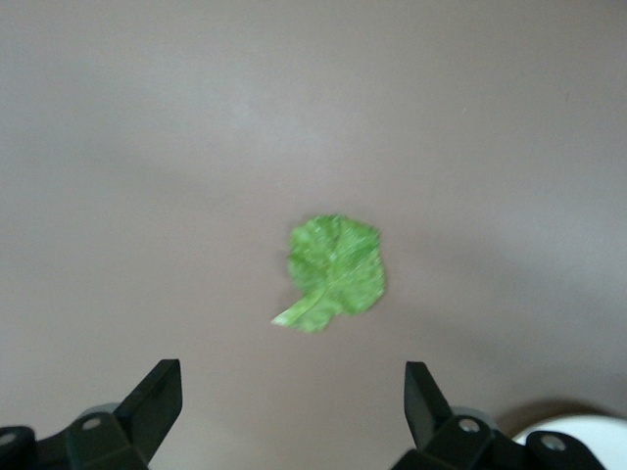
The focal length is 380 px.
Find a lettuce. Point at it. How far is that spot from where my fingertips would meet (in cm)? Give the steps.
Where the fingertips would meet: at (292, 382), depth ≈ 16.4 cm
Lettuce: at (335, 270), depth ≈ 46.3 cm
Ahead = object depth - fingertip depth = 46.3 - 16.4 = 29.9 cm
Right of the fingertips ≈ 3.3 cm
Down from the fingertips ≈ -2.4 cm
Distance = sqrt(ahead^2 + right^2 + down^2) = sqrt(29.9^2 + 3.3^2 + (-2.4)^2) = 30.2 cm
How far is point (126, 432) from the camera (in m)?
0.11
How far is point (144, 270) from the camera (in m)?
0.51
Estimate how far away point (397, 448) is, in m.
0.49
